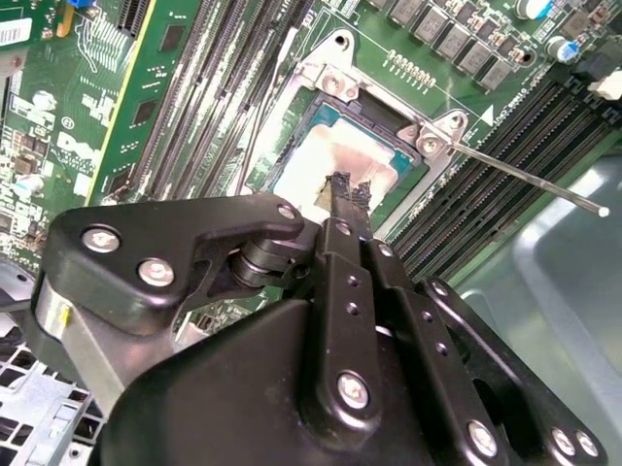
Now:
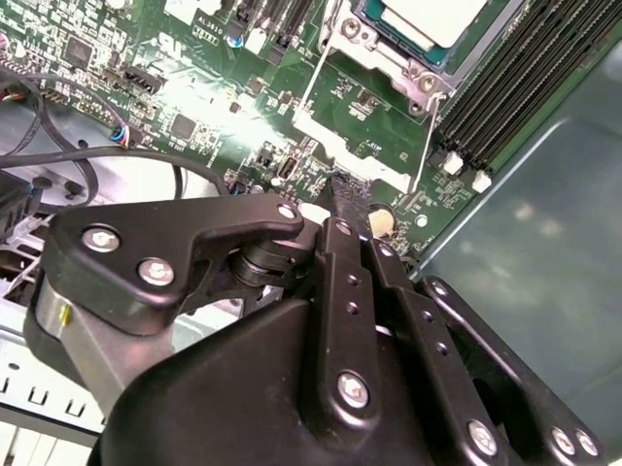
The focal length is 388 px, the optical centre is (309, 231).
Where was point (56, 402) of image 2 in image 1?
out of view
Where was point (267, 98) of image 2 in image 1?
hidden
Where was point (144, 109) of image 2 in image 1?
hidden
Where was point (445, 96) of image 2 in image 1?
hidden
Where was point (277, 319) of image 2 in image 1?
on the gripper
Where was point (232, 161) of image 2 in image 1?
hidden
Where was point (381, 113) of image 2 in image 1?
hidden
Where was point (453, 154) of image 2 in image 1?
hidden
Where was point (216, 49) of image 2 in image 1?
hidden
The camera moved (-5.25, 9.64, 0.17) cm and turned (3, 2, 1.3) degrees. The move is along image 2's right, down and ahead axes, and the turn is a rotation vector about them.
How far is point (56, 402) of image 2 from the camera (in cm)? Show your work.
Match in image 1: out of view, so can't triangulate
Depth ≈ 19.8 cm
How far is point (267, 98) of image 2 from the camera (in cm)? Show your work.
Match in image 1: hidden, so can't triangulate
Depth ≈ 19.9 cm
